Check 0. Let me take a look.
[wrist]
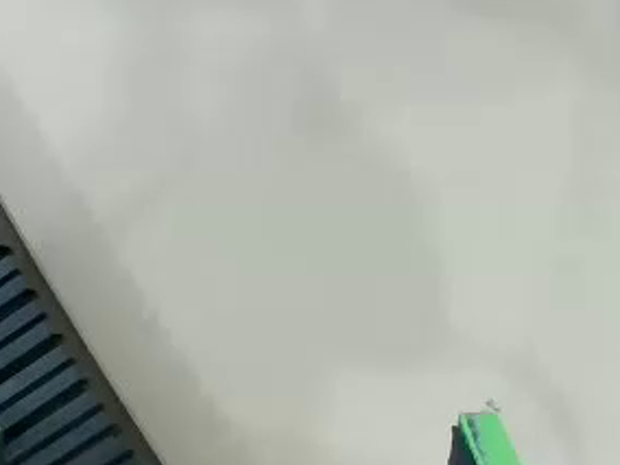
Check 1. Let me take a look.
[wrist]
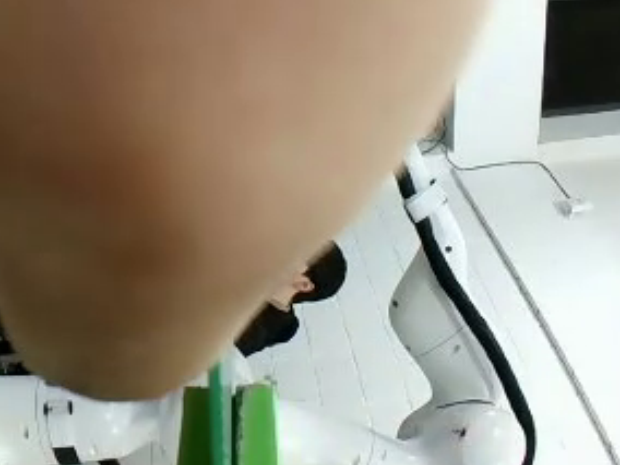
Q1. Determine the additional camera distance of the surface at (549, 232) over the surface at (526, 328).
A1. ~63.4 cm

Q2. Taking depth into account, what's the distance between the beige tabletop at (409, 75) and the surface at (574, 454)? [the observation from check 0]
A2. ~13.4 cm

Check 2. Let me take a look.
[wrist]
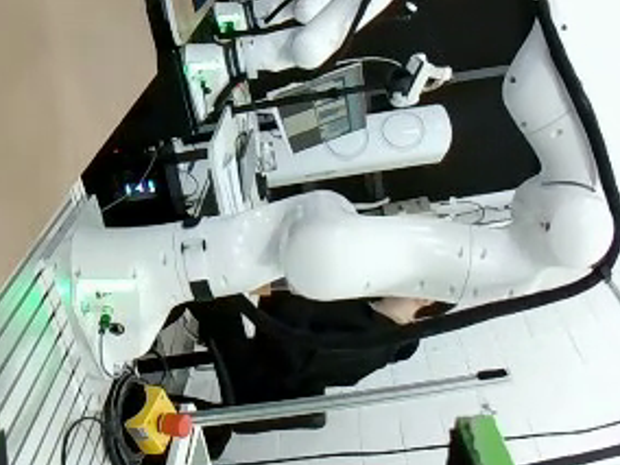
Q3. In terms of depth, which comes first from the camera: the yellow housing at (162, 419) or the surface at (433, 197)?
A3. the yellow housing at (162, 419)

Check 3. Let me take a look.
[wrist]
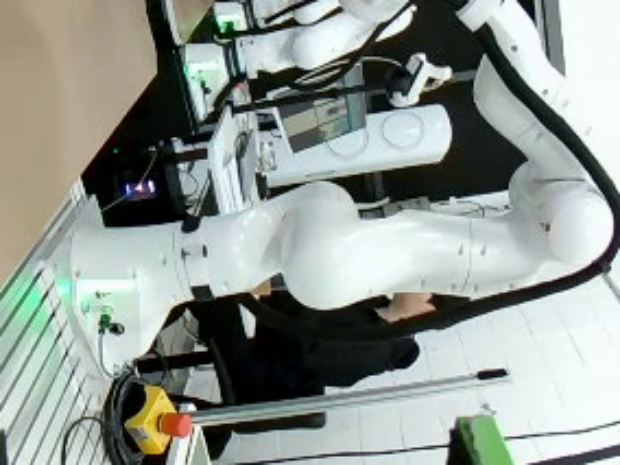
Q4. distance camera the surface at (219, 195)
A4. ~217.8 cm

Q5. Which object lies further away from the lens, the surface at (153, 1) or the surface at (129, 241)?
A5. the surface at (153, 1)

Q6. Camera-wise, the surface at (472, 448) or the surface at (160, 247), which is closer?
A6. the surface at (472, 448)

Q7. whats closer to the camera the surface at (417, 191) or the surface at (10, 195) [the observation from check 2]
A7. the surface at (10, 195)

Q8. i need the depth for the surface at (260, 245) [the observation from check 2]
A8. ~103.4 cm

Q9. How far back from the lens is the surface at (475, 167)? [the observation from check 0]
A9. ~25.0 cm

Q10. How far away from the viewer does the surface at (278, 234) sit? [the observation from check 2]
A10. ~103.5 cm

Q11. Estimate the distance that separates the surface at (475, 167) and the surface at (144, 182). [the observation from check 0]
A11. ~10.5 cm

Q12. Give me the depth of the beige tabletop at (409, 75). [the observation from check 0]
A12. ~25.3 cm

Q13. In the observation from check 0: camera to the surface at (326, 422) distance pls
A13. ~24.0 cm

